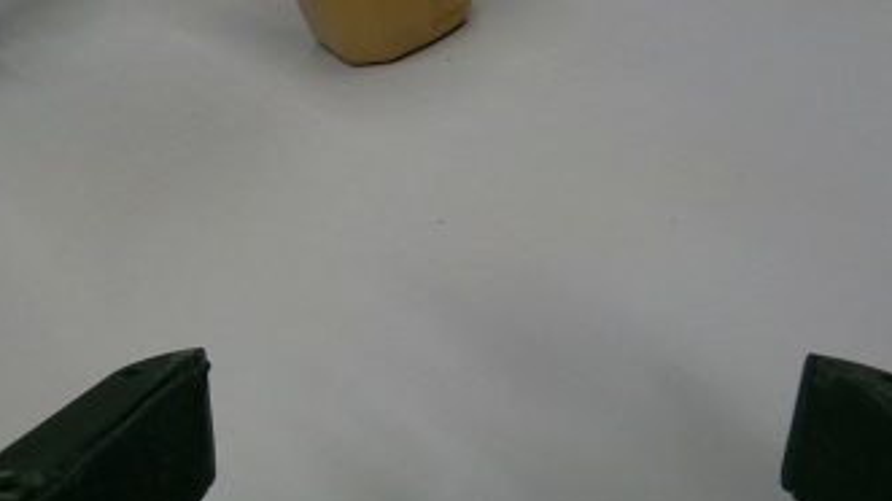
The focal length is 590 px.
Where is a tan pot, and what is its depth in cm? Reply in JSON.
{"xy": [386, 28], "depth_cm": 26.8}
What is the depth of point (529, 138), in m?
0.23
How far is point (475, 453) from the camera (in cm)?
15.1
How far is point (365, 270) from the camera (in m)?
0.20
